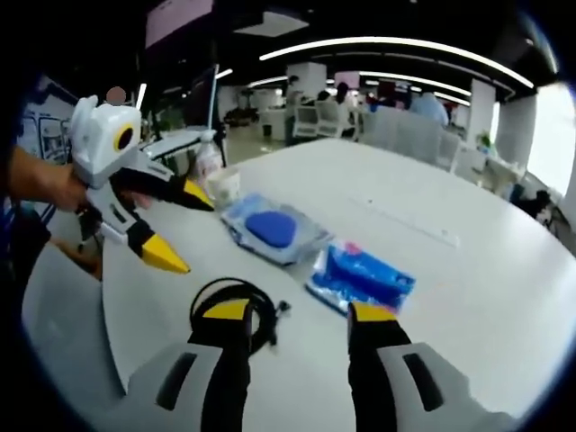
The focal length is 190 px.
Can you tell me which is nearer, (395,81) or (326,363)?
(326,363)

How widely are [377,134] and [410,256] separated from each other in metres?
1.030

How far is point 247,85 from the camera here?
4386 millimetres

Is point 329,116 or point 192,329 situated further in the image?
point 329,116

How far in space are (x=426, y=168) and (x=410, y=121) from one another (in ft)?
1.498

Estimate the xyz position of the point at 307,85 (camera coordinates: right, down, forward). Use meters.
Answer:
(0.271, -3.444, 4.059)

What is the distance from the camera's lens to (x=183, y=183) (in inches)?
7.71

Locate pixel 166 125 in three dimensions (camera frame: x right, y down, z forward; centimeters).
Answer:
(-188.6, -135.1, 202.6)

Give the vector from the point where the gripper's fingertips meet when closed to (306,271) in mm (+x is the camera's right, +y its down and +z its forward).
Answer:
(3, 22, 147)

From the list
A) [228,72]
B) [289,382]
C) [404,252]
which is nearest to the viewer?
[289,382]

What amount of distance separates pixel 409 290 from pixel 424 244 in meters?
0.164

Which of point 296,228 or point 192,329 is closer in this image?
point 192,329

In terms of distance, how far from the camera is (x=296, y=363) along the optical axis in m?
0.164

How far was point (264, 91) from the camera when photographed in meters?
4.346

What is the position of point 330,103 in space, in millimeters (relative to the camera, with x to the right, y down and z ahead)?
(449, -1529, 2174)

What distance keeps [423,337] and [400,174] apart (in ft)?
1.864

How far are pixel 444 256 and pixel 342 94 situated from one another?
2.594 m

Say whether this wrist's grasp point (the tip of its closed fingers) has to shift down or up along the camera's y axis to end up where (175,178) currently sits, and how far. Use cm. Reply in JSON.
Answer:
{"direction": "up", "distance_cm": 10.4}

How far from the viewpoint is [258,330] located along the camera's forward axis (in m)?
0.192

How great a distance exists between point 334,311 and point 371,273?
2.72 inches

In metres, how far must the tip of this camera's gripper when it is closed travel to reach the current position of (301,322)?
0.106

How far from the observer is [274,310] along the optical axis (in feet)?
0.701

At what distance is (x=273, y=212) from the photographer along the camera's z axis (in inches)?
14.89

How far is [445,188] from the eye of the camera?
512 mm

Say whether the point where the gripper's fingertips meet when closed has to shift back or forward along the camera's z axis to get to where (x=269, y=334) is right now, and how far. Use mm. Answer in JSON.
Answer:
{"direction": "forward", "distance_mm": 56}

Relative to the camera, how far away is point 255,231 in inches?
13.30

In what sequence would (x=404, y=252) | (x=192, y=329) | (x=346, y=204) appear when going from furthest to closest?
(x=346, y=204), (x=404, y=252), (x=192, y=329)
